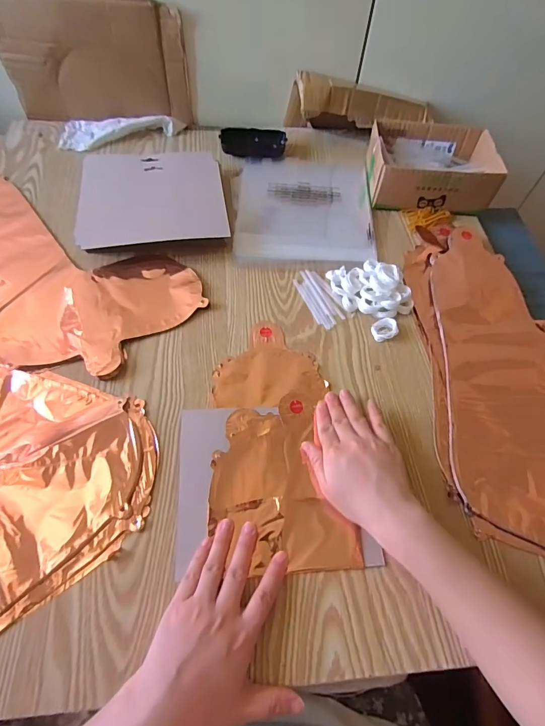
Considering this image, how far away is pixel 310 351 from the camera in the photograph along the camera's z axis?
0.47m

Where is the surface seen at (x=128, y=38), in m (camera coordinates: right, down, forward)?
(-0.219, -0.494, 0.588)

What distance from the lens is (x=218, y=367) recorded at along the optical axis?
0.46 m

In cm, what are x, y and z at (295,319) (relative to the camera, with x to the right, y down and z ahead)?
(3.0, -5.6, 49.8)

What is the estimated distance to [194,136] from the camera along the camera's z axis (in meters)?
0.68

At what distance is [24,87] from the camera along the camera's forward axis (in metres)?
0.64

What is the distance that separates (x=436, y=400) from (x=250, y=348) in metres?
0.23

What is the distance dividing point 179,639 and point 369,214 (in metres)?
0.57

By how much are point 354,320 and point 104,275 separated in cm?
33.7

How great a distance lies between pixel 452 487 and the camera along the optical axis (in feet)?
1.31

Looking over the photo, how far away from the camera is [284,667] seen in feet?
1.05

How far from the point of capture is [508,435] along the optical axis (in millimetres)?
424

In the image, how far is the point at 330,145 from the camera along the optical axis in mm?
696

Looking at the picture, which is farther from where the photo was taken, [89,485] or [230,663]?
[89,485]

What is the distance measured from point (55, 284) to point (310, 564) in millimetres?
451

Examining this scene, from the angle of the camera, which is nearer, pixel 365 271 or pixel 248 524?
pixel 248 524

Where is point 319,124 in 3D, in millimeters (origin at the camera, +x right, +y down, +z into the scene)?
(86, -441, 712)

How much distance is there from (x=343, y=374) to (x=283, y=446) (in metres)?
0.12

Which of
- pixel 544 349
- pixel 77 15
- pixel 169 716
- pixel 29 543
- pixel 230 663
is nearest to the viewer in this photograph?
pixel 169 716

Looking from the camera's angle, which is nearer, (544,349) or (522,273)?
(544,349)

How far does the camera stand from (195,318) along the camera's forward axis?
19.39 inches

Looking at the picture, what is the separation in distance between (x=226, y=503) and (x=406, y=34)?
94.9 cm

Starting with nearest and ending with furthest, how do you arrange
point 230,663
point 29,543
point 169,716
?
point 169,716, point 230,663, point 29,543
